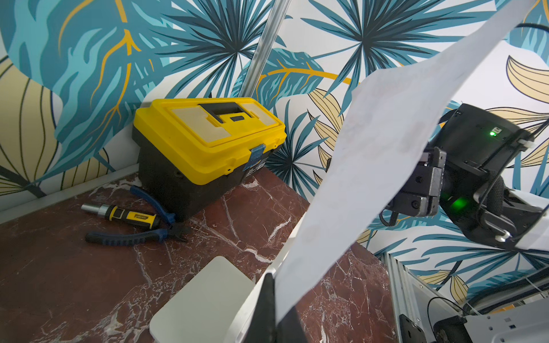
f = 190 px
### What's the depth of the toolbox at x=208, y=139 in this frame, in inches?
Approx. 13.1 inches.

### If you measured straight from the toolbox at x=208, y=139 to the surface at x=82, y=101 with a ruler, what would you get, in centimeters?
Approx. 19.8 centimeters.

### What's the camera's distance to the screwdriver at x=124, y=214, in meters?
Approx. 0.334 meters.

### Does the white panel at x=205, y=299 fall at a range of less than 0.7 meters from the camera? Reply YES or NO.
YES.

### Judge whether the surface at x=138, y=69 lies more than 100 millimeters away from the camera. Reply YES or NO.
YES.

